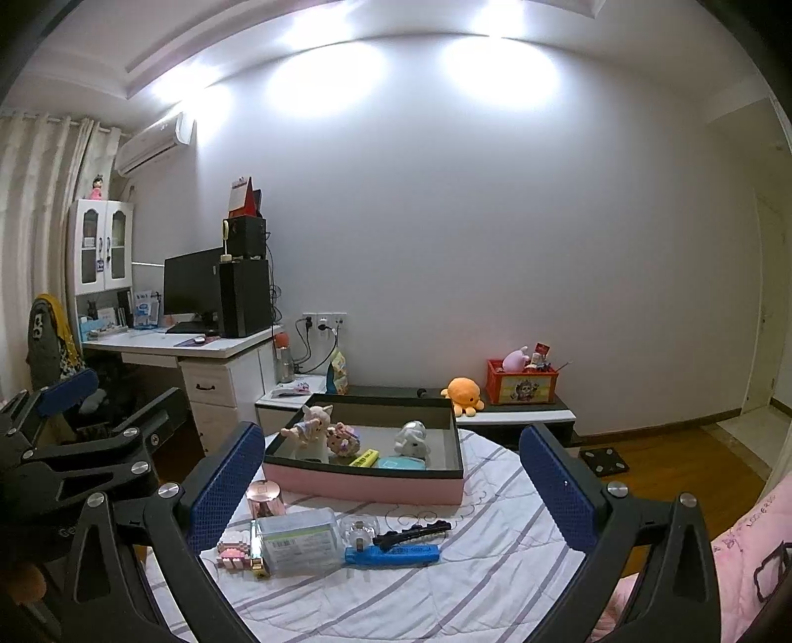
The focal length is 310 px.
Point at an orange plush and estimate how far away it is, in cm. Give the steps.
Location: (463, 393)
Endpoints: (452, 379), (476, 414)
Apparent size = √((476 - 452)² + (414 - 379)²) = 42 px
Real size ≈ 18.6 cm
Depth = focal length × real size / apparent size = 310 × 18.6 / 42 = 137.3 cm
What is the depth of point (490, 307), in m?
1.45
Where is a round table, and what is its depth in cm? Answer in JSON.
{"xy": [495, 568], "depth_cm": 24.0}
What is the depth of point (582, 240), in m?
1.31
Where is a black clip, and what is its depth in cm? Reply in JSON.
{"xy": [411, 533], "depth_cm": 29.4}
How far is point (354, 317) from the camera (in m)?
1.54
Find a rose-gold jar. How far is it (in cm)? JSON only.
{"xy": [265, 496], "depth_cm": 30.5}
